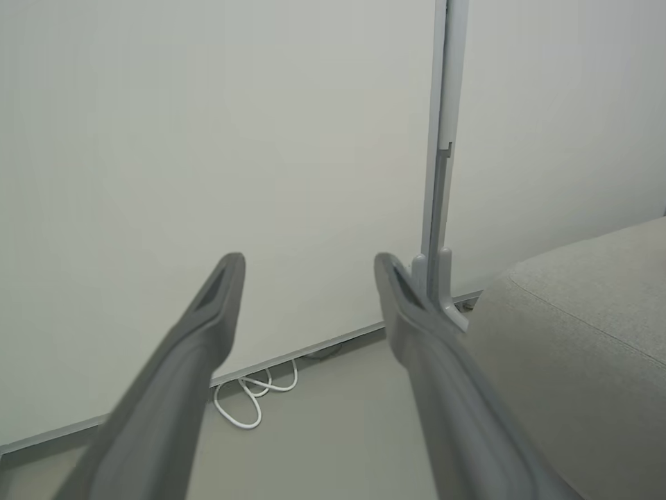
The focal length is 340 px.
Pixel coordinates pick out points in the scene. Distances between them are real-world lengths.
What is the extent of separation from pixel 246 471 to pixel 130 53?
0.731 m

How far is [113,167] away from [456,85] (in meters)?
0.682

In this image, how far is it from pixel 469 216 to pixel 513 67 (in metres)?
0.355

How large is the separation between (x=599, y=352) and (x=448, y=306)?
1.711 ft

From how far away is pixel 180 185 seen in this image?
1.853ft

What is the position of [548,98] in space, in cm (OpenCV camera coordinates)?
(53.9, -37.8, 84.3)

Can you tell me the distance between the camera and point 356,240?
76.1 centimetres

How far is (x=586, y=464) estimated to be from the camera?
1.427 feet

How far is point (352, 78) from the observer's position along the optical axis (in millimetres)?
624

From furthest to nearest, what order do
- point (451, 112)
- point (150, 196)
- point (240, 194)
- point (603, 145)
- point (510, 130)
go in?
point (603, 145), point (510, 130), point (451, 112), point (240, 194), point (150, 196)

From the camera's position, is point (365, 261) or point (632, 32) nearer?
point (365, 261)

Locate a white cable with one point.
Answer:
[253,392]

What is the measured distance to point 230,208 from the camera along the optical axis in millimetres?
616

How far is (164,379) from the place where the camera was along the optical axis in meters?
0.065

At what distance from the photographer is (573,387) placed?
438mm

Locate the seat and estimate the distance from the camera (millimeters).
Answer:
[605,334], 420 millimeters

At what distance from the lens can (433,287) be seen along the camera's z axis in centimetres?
92.6

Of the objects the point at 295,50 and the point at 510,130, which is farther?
the point at 510,130

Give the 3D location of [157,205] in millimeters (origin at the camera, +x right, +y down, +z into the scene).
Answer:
(-298, -75, 561)
